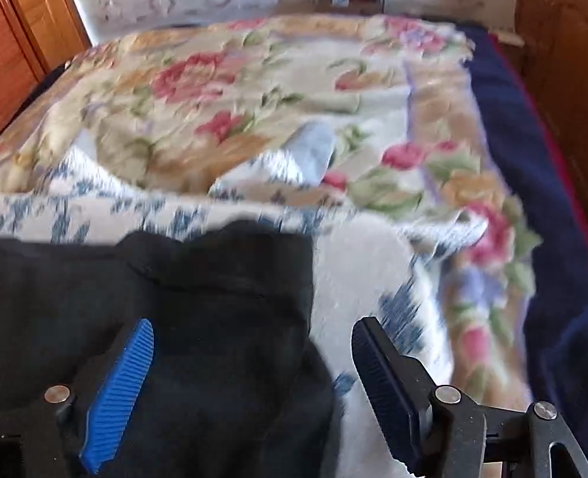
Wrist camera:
> Quick one: depth of the point at column 166, row 452? Report lengths in cm. Leave out the unit.
11.1
> Between the dark blue sheet seen at column 542, row 194 and the point at column 375, row 449, how far is it? Report lengths in cm. Leave out the unit.
57.7
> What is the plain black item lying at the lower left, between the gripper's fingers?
A piece of black fabric, possibly clothing
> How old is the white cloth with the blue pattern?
I can't tell how old the cloth is from the photo.
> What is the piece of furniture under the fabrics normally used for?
Sleeping or resting on
